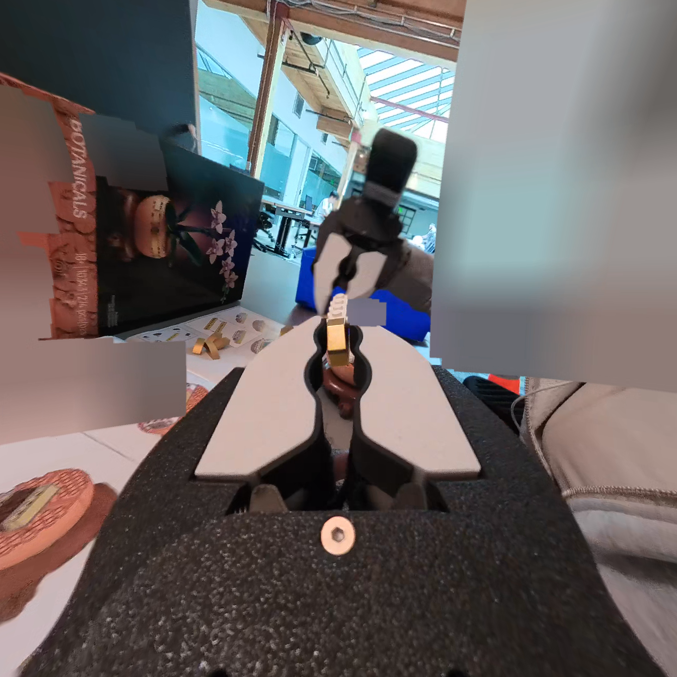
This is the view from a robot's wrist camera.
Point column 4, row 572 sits 12 cm from the camera.
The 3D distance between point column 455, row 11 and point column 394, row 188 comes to 483 cm.
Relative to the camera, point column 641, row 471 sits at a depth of 21 cm.
